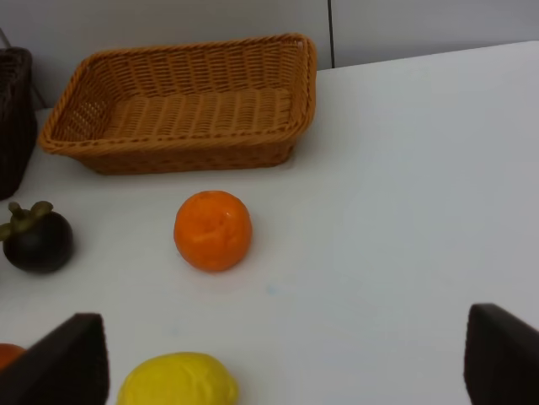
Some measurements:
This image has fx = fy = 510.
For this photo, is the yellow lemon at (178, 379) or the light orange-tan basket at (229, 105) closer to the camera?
yellow lemon
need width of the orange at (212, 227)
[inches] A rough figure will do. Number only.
3
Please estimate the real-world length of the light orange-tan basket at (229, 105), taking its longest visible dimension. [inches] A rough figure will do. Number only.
11
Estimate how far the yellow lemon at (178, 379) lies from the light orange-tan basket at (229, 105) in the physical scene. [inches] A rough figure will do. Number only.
15
